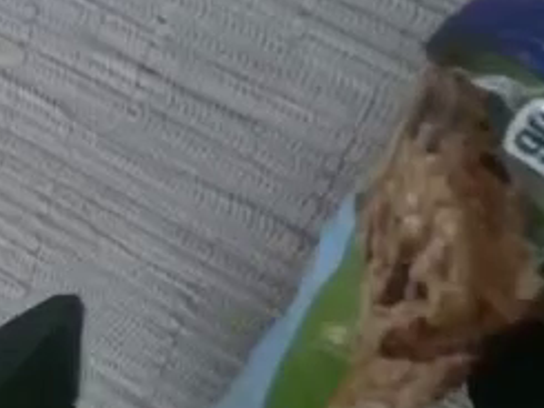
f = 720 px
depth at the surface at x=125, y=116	10.6 centimetres
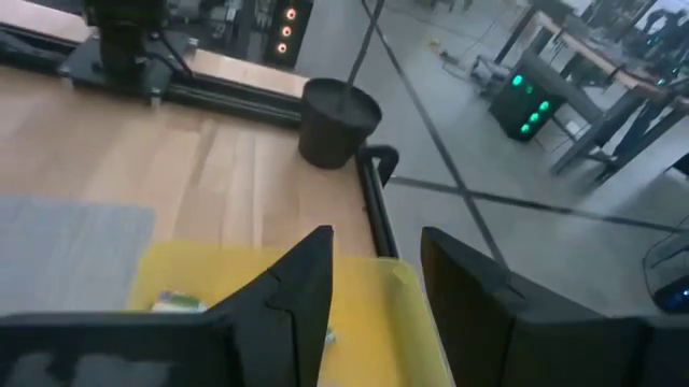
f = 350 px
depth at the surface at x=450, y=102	328.7 centimetres
